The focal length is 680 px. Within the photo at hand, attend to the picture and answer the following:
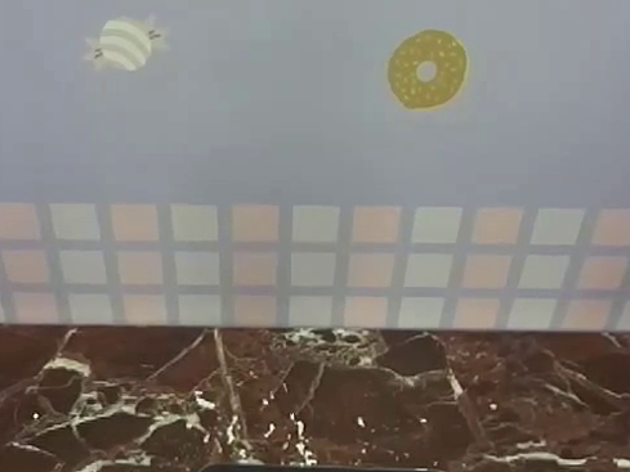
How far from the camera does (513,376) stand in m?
0.876

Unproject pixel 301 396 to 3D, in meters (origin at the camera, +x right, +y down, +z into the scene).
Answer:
(-0.017, 0.200, 0.823)

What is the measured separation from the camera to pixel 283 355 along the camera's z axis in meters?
0.888

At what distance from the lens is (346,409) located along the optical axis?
2.647 feet

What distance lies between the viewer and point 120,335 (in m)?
0.904

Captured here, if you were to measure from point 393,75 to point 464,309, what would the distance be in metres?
0.347

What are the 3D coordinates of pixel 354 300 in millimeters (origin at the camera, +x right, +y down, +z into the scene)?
(54, 91, 947)

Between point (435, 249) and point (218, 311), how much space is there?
0.308 meters

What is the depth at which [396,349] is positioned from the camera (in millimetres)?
909

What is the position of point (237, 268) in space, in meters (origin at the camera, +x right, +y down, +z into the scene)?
(-0.105, 0.045, 0.916)

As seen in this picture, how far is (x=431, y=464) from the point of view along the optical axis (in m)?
0.741

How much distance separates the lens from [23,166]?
84.1 centimetres

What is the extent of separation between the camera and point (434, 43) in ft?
2.599

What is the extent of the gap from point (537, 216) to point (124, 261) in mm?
544

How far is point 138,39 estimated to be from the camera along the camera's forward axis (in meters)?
0.764
